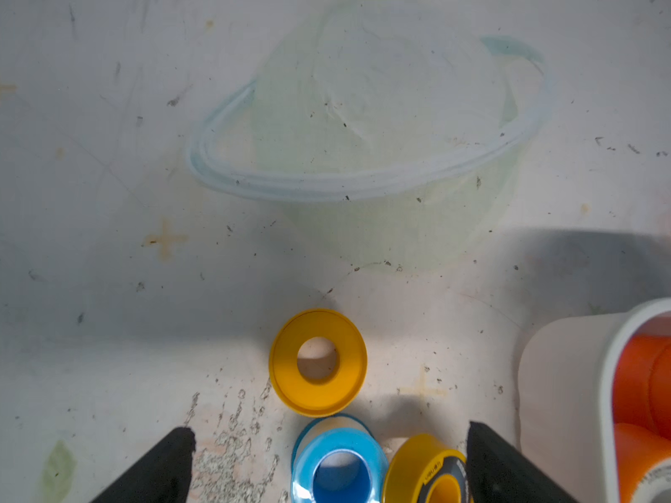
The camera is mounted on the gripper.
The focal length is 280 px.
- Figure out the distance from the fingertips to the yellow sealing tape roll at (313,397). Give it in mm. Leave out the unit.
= 67
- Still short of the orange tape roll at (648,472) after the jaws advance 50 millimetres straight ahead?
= No
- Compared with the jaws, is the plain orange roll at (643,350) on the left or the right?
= right
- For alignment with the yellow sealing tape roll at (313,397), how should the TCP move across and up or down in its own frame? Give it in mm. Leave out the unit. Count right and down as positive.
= -8, +44
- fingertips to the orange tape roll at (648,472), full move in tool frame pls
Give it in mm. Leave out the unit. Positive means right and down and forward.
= +161, +60, +20
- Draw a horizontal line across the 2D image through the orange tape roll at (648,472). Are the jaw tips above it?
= Yes
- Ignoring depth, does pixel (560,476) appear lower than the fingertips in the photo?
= Yes
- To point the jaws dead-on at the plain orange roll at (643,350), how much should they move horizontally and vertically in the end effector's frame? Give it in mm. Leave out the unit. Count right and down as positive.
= +199, +34
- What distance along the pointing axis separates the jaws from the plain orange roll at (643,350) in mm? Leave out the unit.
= 75
